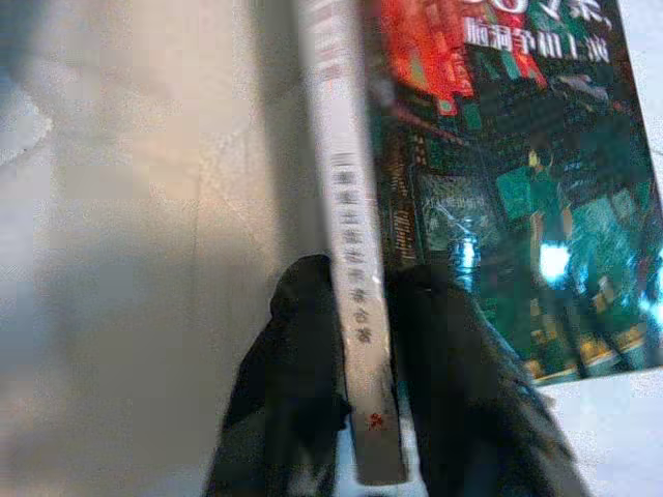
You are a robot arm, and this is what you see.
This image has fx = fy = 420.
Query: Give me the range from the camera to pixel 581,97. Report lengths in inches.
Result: Somewhere near 5.6 inches.
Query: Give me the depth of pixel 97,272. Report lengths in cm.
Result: I'd say 9.6 centimetres.
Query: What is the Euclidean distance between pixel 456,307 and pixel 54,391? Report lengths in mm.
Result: About 83 millimetres, straight-line.
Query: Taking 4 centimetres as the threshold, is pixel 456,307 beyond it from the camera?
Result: yes
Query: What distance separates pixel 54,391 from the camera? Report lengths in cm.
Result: About 8.8 centimetres from the camera.
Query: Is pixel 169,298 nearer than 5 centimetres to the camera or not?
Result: no
